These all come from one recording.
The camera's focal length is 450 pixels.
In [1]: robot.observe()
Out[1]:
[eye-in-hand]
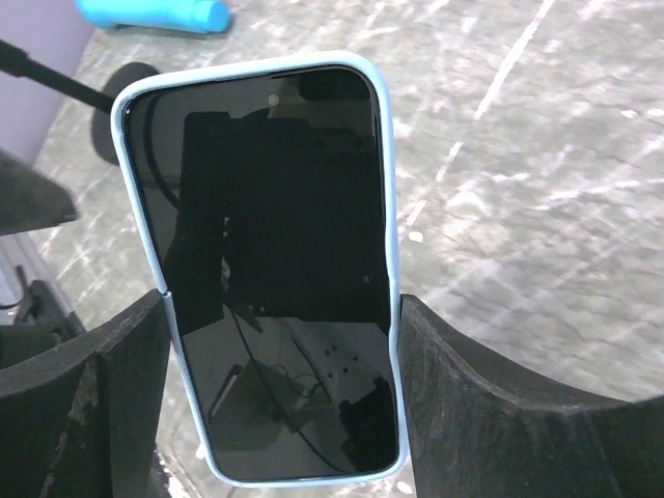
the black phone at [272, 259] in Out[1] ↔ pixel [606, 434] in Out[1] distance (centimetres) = 9.8
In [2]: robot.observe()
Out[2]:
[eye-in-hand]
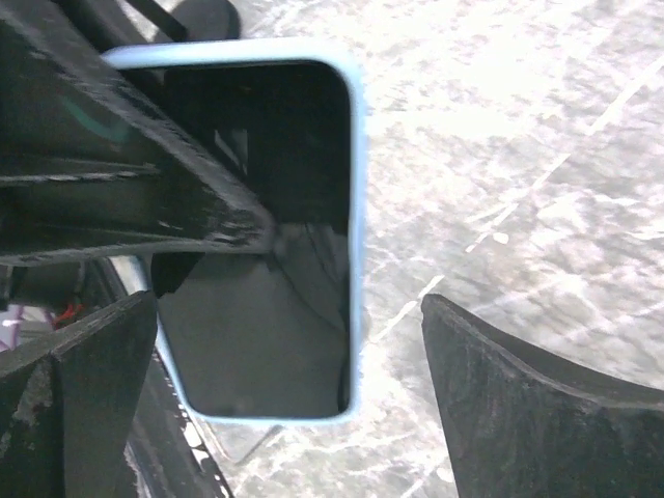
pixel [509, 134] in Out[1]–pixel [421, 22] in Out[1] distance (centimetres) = 10.4
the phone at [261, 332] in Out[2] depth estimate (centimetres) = 15.7
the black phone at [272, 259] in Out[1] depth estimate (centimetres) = 13.3
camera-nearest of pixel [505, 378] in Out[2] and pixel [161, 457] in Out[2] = pixel [505, 378] in Out[2]
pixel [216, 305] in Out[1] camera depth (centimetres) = 13.8
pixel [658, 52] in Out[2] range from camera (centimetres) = 26.3
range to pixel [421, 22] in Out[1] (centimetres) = 29.9
